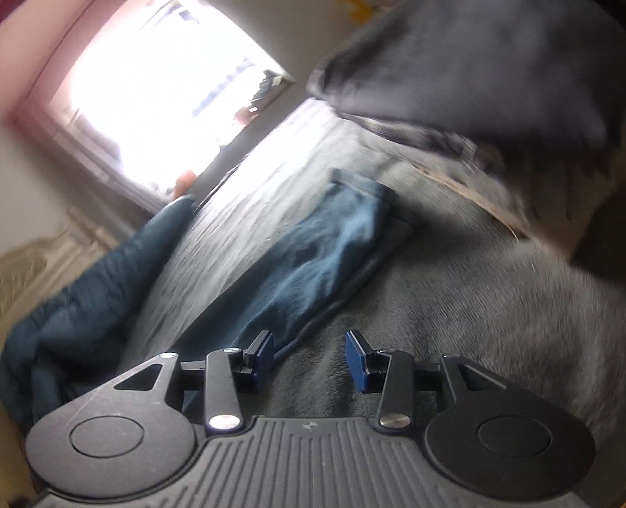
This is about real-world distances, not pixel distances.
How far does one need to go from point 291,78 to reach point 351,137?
6.225 ft

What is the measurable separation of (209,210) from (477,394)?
121.6 cm

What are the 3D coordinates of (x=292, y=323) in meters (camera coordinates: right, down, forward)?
(-0.015, 0.040, 0.220)

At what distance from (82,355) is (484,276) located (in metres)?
0.991

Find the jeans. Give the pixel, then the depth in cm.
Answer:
(313, 258), 26.0 cm

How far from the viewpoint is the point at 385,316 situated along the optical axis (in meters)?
0.177

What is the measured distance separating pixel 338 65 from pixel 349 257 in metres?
0.159

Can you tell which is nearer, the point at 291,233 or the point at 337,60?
the point at 337,60

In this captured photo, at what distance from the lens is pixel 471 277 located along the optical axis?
14.6 centimetres

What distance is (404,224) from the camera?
0.684 ft

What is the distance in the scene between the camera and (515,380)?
0.097m

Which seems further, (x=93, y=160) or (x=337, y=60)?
(x=93, y=160)

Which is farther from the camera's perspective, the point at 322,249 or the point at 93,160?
the point at 93,160

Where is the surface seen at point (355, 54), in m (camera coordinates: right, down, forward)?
(0.034, -0.171, 0.183)

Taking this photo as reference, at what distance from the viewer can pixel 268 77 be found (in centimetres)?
209.3

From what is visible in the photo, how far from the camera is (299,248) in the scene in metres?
0.284

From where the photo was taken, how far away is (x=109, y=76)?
173.5cm

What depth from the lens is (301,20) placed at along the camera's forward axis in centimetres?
155.4
